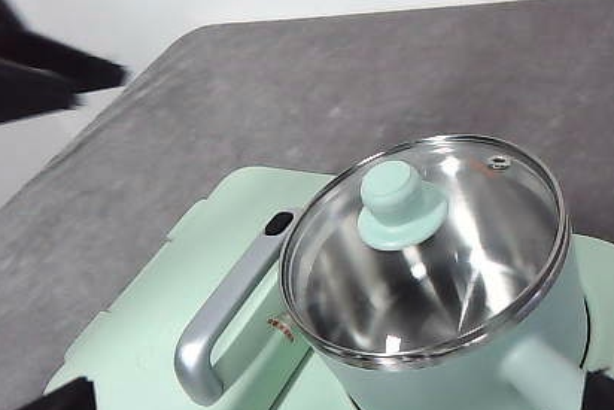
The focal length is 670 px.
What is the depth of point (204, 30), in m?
1.082
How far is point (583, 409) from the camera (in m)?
0.123
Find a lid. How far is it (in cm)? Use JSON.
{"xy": [431, 246], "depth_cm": 34.5}
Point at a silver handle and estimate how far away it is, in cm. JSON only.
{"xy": [195, 373], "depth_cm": 39.7}
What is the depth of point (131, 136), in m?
0.913
